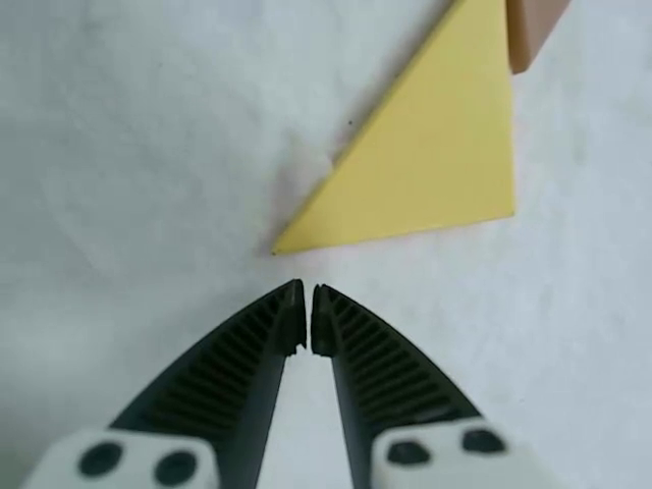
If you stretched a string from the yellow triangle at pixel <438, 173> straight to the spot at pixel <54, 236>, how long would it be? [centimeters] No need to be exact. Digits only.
11
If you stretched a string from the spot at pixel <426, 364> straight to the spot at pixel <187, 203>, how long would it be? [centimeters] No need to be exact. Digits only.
8
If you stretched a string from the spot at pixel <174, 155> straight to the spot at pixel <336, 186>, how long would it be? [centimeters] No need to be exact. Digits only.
5
